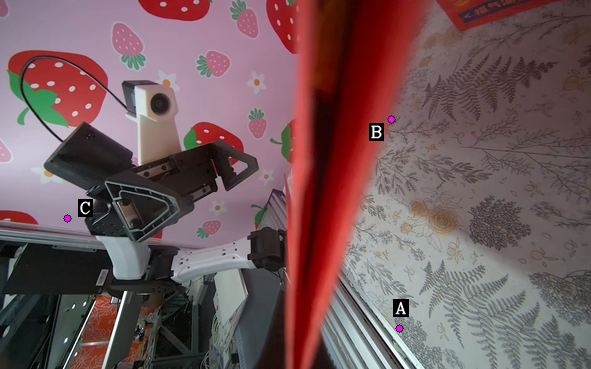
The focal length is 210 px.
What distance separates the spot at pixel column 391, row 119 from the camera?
about 44.2 centimetres
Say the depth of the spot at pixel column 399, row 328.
about 32.9 centimetres
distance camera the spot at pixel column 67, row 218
about 61.2 centimetres
